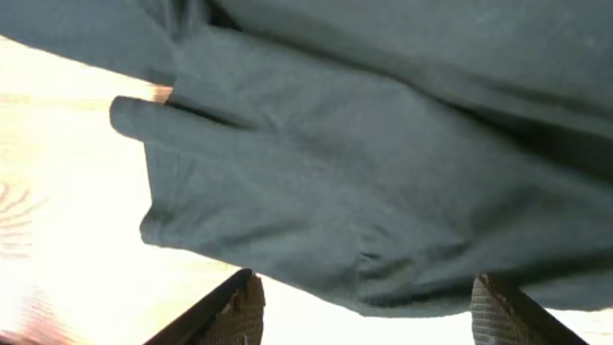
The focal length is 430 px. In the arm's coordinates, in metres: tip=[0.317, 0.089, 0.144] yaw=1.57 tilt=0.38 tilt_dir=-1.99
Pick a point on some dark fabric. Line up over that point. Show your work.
Dark fabric: pixel (480, 78)
Going straight down, the gripper lands at: (464, 129)
Offset right in the picture ≈ 0.006 m
Offset up in the picture ≈ 0.028 m
Picture right, in the arm's axes = (cos(yaw), sin(yaw)) = (cos(1.57), sin(1.57)) = (0.001, 1.000)
Picture up, in the arm's axes = (-sin(yaw), cos(yaw)) = (-1.000, 0.001)
Move = offset right × picture right + offset up × picture up = 0.006 × (0.001, 1.000) + 0.028 × (-1.000, 0.001) = (-0.028, 0.006) m
Target = tip + move = (0.317, 0.089) + (-0.028, 0.006) = (0.289, 0.095) m
Length of the move = √((-0.028)² + 0.006²) = 0.029 m
Lined up to begin with (within 0.02 m)? 0.029 ≥ 0.02, so no
